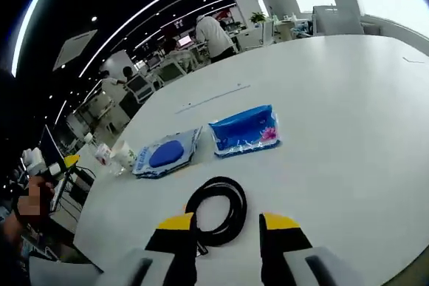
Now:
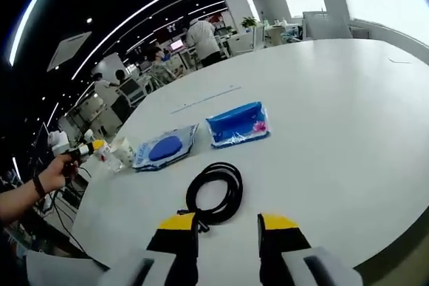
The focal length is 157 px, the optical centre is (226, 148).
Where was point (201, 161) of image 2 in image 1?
[202, 172]
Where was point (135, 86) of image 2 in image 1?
[143, 83]
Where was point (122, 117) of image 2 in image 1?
[130, 114]
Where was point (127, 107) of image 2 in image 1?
[135, 103]
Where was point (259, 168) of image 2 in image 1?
[267, 185]
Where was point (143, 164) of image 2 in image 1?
[143, 171]
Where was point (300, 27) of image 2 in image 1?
[309, 22]
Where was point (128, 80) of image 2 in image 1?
[135, 77]
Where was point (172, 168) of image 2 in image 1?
[172, 177]
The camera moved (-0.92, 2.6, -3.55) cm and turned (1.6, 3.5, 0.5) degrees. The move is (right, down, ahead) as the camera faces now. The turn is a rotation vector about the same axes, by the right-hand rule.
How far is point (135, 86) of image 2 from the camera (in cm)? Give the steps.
Match in image 1: (143, 83)
Lens distortion: too large to triangulate
Estimated depth ≈ 241.6 cm
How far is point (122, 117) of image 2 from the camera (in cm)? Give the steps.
Match in image 1: (130, 114)
Lens distortion: too large to triangulate
Estimated depth ≈ 311.8 cm
